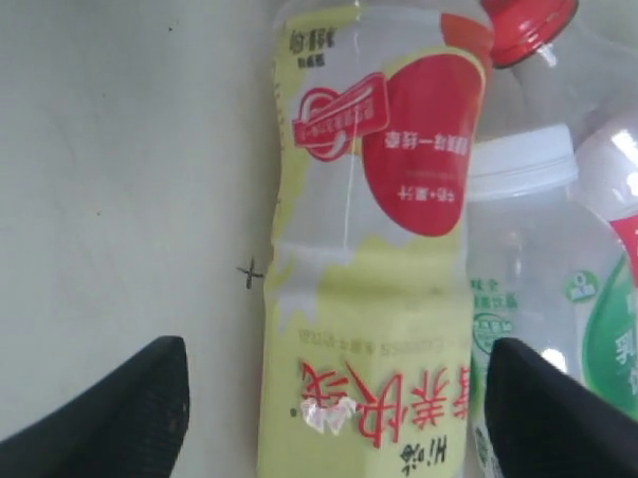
Q1. Before grasping the yellow-label bottle at column 370, row 315, what lateral and vertical alignment move is needed, in centimetres? Digits only. Count right and down as positive.
A1. 0.6, -1.2

Q2. How far ahead, along the approach direction, is the white-green bottle at column 529, row 315 from the gripper fingers, in centimetres? Digits only.
A2. 3.1

Q3. Relative to where the hand is now, is the white-green bottle at column 529, row 315 left or right?
A3. right

